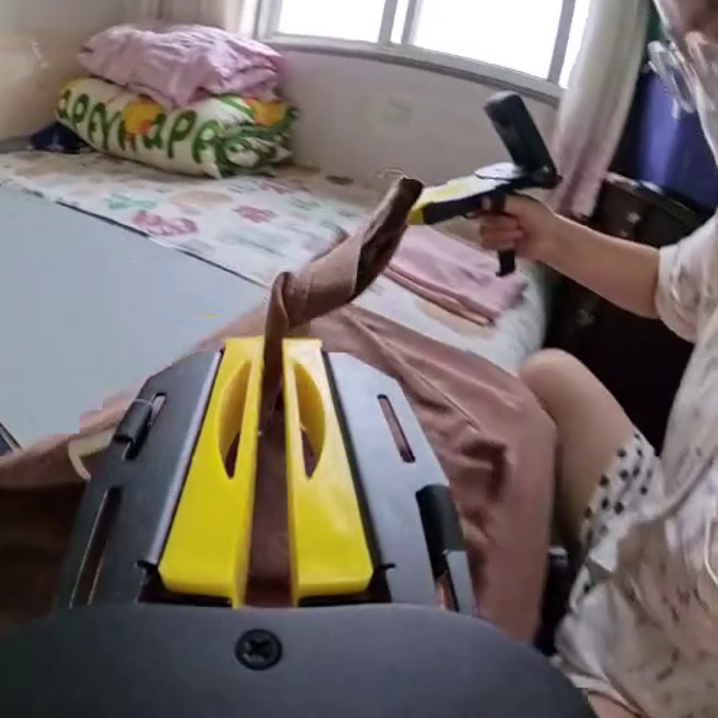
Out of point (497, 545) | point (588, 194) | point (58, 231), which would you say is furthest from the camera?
point (588, 194)

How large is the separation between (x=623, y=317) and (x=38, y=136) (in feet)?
8.67

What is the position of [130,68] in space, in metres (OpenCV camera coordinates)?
(-0.942, -1.290, 1.298)

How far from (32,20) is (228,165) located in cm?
161.9

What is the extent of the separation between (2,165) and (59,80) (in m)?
0.88

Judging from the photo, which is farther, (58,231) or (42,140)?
(42,140)

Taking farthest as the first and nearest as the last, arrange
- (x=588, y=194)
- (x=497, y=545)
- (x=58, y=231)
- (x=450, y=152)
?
(x=450, y=152), (x=588, y=194), (x=58, y=231), (x=497, y=545)

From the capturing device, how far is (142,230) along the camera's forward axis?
35.64 inches

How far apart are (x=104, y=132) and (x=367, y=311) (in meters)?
1.63

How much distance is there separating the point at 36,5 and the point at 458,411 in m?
2.82

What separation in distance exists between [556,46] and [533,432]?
1849 mm

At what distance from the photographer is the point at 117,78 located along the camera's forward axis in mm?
1377

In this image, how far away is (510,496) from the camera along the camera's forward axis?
0.50 m

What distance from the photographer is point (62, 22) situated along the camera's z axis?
54.77 inches

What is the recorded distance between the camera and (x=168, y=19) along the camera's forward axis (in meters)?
1.65

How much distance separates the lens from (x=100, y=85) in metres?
1.41

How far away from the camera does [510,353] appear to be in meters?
0.87

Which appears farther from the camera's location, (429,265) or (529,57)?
(529,57)

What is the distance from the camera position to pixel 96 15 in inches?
61.02

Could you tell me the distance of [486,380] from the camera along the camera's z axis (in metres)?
0.72

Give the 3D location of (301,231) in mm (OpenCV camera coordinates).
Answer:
(-161, -370, 1139)

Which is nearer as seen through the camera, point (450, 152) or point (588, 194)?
point (588, 194)

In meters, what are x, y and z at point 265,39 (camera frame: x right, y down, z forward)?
(-0.418, -1.713, 1.724)
